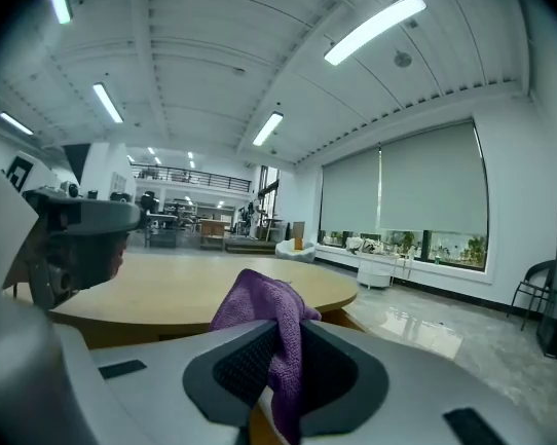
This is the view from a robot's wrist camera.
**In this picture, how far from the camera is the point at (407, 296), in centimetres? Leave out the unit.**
136.3

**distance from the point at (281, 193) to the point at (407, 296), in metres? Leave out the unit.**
5.148

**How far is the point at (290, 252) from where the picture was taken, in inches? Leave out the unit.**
121.8

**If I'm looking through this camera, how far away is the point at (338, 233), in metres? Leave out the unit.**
3.506

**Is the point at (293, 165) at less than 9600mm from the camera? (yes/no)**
yes

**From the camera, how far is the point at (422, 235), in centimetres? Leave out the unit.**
180.8

